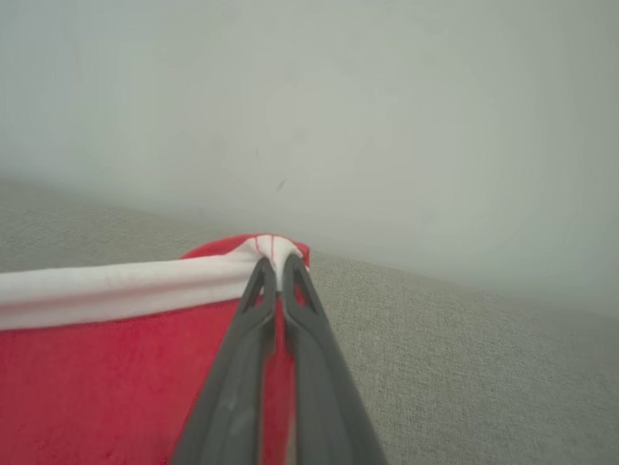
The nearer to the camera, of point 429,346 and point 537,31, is point 429,346.
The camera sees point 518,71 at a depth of 12 inches.
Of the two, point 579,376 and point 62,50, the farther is point 62,50.
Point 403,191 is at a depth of 15 inches.
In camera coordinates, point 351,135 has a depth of 15 inches.
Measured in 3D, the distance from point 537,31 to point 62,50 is 21 inches.
